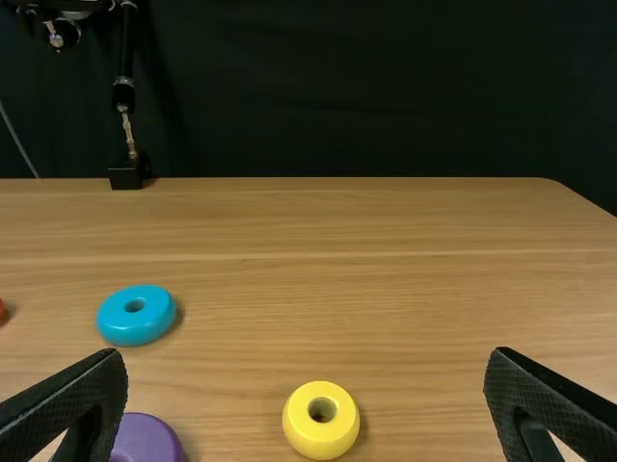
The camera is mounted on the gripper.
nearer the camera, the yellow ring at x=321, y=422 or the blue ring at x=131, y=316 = the yellow ring
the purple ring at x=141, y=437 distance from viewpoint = 22 cm
